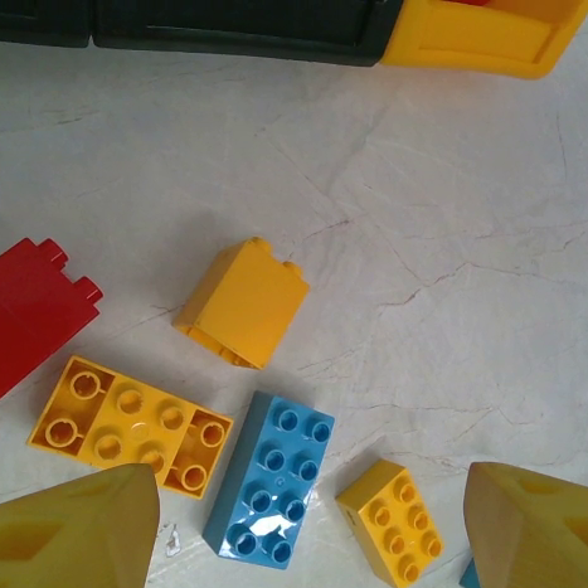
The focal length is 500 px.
For horizontal centring in the image, the yellow brick near (384, 510) has to move to the left.
In the image, the blue lego near (253, 525) is, relative to the yellow brick near (384, 510), on the left.
